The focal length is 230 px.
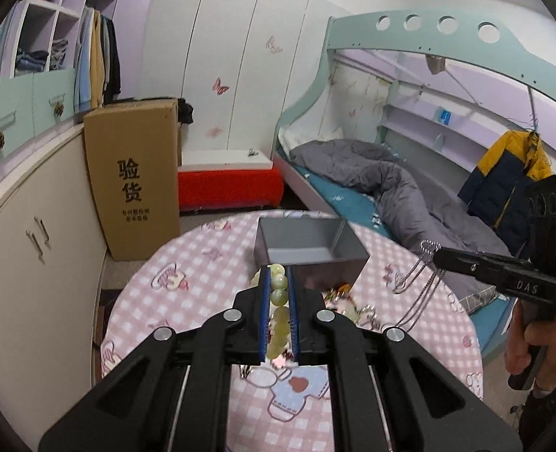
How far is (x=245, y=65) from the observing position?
1300 millimetres

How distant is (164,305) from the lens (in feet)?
0.803

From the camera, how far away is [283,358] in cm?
22.2

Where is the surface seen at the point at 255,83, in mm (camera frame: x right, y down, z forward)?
(-165, -1036, 1416)

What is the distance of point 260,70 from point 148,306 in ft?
5.467

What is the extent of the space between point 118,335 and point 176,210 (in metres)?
0.956

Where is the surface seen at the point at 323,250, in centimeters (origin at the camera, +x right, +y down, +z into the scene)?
(7.8, 4.2, 38.6)

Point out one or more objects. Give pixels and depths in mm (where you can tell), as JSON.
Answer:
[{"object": "pale green bead bracelet", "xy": [279, 282]}, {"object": "grey open box", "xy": [306, 251], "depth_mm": 377}, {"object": "cabinet", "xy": [29, 246]}, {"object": "chain", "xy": [419, 271]}, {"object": "cardboard box", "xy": [131, 173], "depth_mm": 838}, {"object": "pink checked cloth", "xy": [189, 282], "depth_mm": 283}]

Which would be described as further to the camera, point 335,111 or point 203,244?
point 335,111

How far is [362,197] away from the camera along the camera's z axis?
4.202ft

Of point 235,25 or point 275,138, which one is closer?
point 235,25

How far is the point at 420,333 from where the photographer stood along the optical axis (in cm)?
26.2

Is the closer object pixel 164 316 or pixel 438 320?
pixel 164 316

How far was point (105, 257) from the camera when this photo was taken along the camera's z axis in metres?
0.995

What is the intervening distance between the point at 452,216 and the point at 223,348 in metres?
1.381

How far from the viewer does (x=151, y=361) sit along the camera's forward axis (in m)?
0.053

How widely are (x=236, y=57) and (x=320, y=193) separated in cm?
112.1

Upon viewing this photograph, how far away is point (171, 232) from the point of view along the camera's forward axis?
112.5 cm
